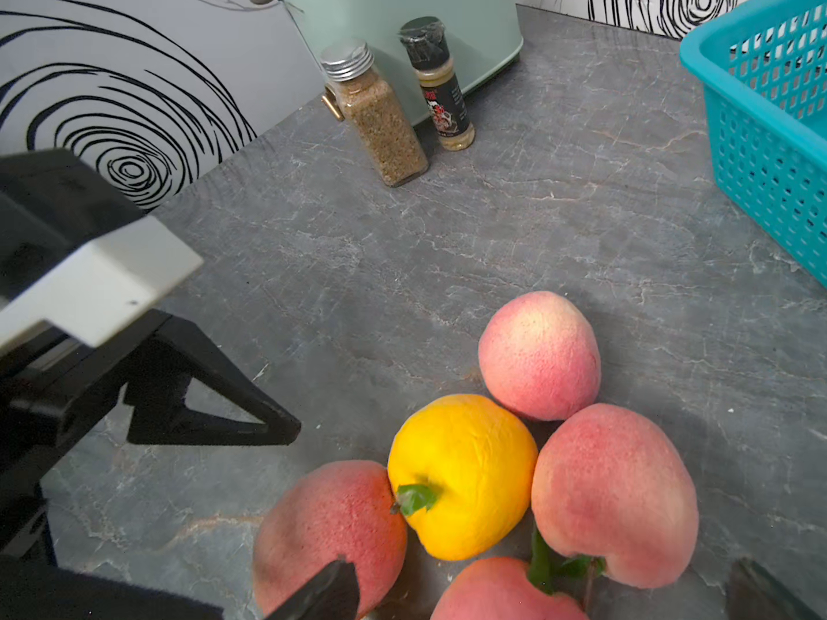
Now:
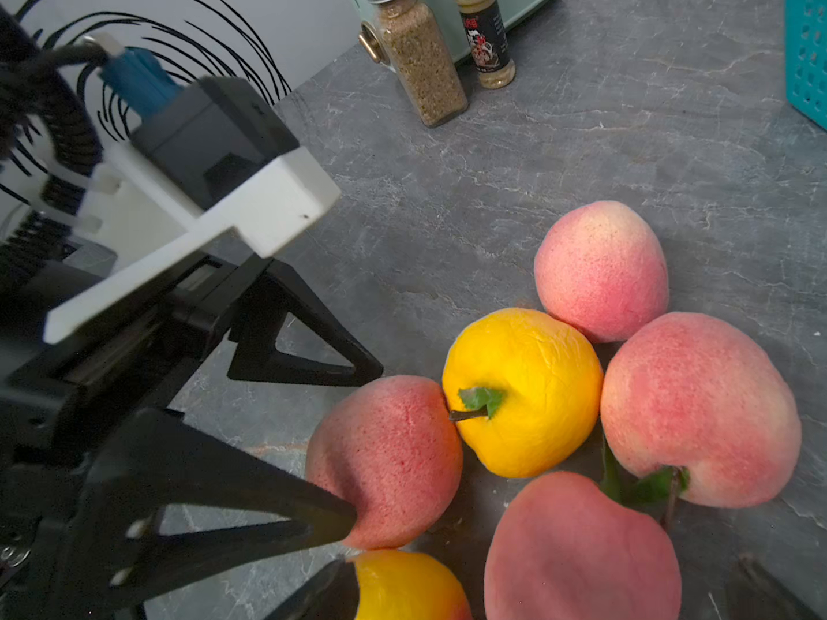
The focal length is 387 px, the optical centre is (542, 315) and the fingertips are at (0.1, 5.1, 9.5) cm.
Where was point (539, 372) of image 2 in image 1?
[472, 469]
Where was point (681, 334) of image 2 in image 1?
[597, 435]
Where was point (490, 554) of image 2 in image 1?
out of view
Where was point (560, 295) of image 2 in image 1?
[498, 383]
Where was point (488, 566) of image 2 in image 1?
out of view
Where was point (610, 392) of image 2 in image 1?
[537, 484]
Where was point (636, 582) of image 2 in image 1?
out of view
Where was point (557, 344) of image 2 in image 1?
[490, 438]
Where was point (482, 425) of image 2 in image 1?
[422, 514]
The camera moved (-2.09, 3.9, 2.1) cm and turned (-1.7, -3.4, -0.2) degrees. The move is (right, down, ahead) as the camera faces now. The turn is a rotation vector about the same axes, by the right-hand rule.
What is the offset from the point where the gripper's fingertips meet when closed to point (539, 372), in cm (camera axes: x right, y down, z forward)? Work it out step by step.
Match in image 1: (472, 469)
Lens distortion: small, but non-square pixels can throw off triangulation
Depth ≈ 16.3 cm
Right of the camera ≈ -0.1 cm
Down from the camera ≈ 2.2 cm
From the fingertips = (right, down, depth) - fingertips = (-0.1, 2.2, 16.3) - (0.1, 5.1, 9.5) = (-0.2, -2.9, 6.8) cm
Would the fingertips close on that exact spot? no
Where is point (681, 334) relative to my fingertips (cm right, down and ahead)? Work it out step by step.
Match in image 1: (597, 435)
Lens distortion: small, but non-square pixels can throw off triangulation
Depth ≈ 15.8 cm
Right of the camera = (x - centre x) * depth / focal length = (681 - 542) * 15.8 / 387 = 5.7 cm
Down from the camera = (y - centre y) * depth / focal length = (334 - 315) * 15.8 / 387 = 0.8 cm
From the fingertips = (right, down, depth) - fingertips = (5.7, 0.8, 15.8) - (0.1, 5.1, 9.5) = (5.6, -4.3, 6.3) cm
Would the fingertips close on that exact spot? no
